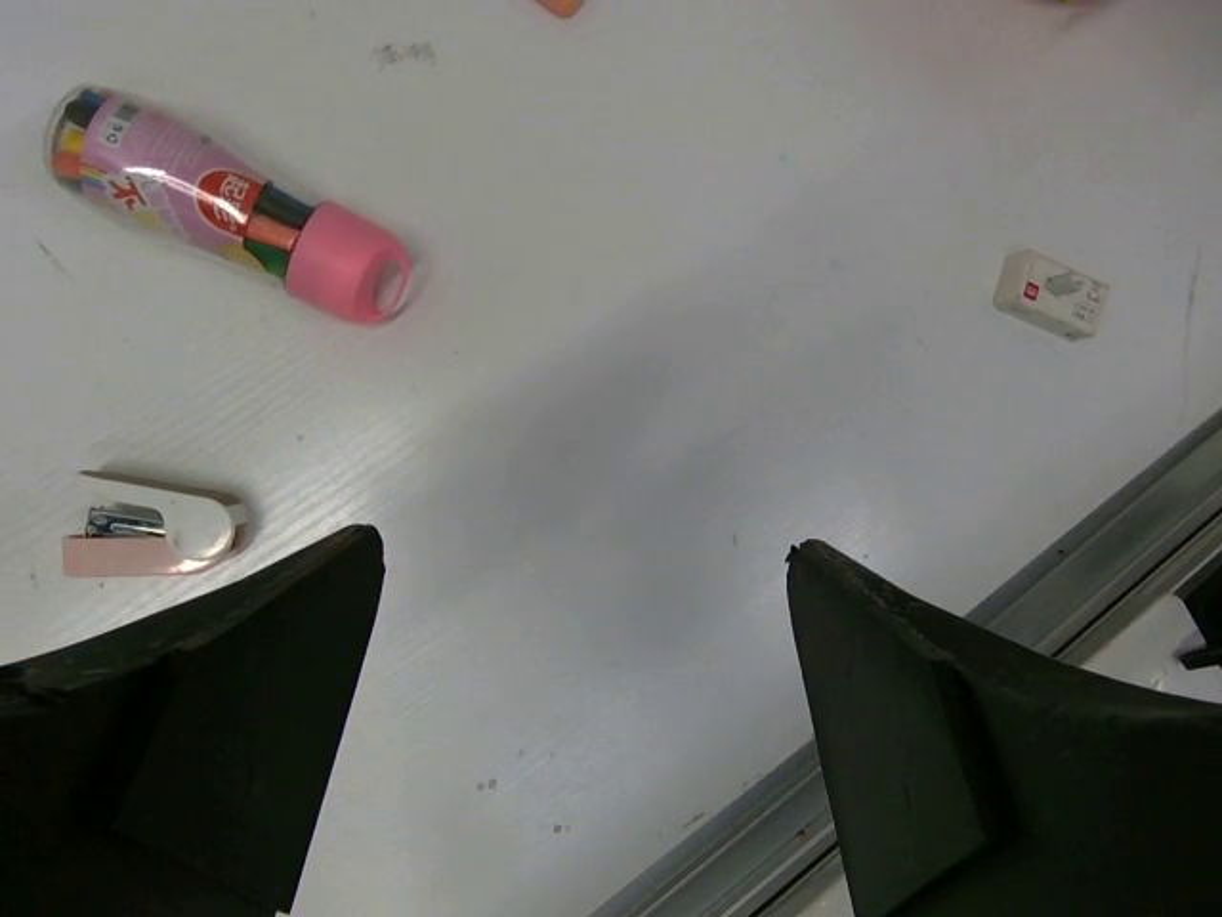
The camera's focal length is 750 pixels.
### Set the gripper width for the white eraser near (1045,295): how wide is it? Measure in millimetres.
Close to 33 millimetres.

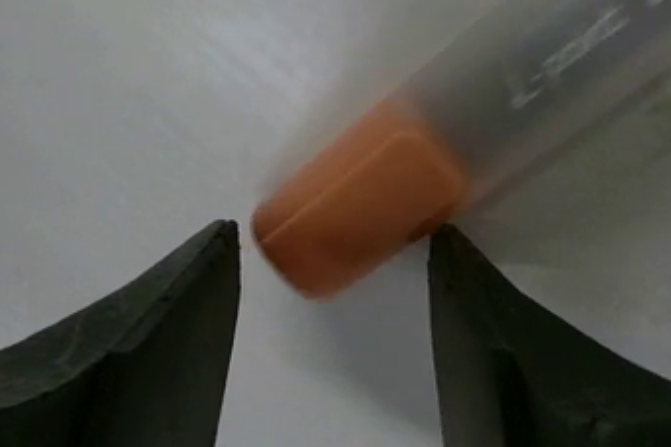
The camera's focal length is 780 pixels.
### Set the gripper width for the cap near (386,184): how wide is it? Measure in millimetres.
Close to 21 millimetres.

